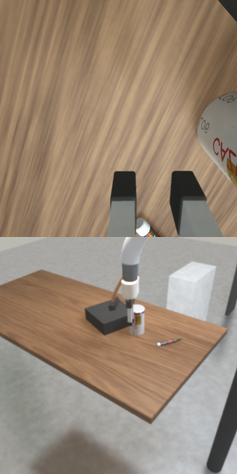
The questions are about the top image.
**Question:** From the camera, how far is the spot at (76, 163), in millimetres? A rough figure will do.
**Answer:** 194 millimetres

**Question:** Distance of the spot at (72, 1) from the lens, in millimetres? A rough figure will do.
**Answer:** 151 millimetres

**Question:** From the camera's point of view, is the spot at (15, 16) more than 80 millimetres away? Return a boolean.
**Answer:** true

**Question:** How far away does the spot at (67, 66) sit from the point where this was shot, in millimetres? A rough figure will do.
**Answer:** 166 millimetres

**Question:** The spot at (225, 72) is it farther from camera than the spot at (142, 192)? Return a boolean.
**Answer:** false

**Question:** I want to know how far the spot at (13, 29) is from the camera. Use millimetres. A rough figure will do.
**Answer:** 159 millimetres

